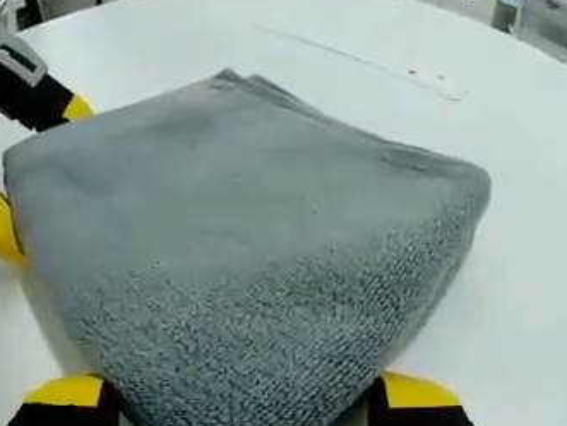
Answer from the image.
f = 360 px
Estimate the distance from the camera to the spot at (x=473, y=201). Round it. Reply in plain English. The photo places the spot at (x=473, y=201) at a depth of 14 centimeters.
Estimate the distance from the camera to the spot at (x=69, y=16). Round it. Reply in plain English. The photo places the spot at (x=69, y=16) at a depth of 59 centimeters.
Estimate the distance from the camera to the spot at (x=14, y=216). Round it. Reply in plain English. The photo places the spot at (x=14, y=216) at a depth of 13 centimeters.
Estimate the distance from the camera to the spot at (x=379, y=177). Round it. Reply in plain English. The photo places the spot at (x=379, y=177) at a depth of 15 centimeters.
